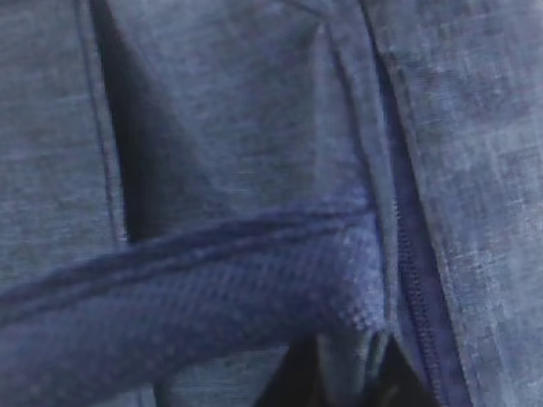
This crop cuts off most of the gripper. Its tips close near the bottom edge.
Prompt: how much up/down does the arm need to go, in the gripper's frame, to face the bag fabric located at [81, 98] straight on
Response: Up 0.049 metres

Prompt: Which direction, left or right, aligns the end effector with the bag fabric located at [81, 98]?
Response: Left

